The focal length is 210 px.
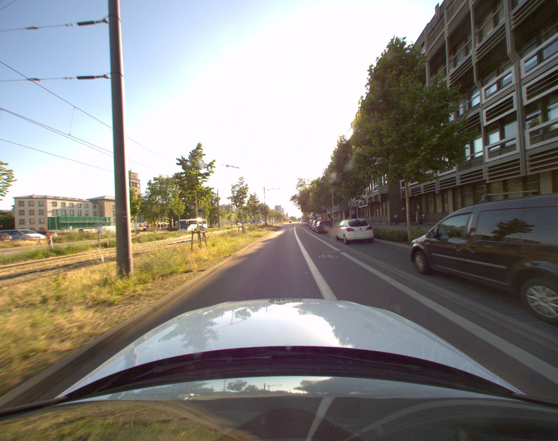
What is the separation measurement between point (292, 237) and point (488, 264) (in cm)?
1700

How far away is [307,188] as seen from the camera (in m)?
79.1

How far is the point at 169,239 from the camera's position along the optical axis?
23.8 metres

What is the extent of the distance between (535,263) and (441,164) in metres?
8.41

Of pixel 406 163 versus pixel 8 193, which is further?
pixel 8 193

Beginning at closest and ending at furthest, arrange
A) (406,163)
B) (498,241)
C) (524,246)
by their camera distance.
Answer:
1. (524,246)
2. (498,241)
3. (406,163)

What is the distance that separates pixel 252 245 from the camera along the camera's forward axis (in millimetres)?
13590

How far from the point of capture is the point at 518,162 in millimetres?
12227

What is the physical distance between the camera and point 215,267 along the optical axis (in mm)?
6660

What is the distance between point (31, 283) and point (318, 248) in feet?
35.6

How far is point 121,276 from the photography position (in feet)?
18.4

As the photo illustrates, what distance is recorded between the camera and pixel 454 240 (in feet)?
14.7

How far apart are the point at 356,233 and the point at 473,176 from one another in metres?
11.2

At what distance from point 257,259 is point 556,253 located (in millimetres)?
7595

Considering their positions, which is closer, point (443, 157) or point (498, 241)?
point (498, 241)

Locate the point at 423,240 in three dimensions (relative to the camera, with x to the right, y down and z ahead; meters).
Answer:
(3.67, 0.55, 5.43)

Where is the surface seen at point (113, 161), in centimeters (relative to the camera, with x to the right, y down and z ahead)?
(-467, -156, 576)

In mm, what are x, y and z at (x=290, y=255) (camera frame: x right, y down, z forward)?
(331, 1632, 9424)

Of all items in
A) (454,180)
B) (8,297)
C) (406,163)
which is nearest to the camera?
(8,297)

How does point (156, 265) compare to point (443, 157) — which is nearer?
point (156, 265)

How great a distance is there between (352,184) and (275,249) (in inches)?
478

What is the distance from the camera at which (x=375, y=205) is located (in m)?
32.1

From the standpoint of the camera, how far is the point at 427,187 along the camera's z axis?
22685mm
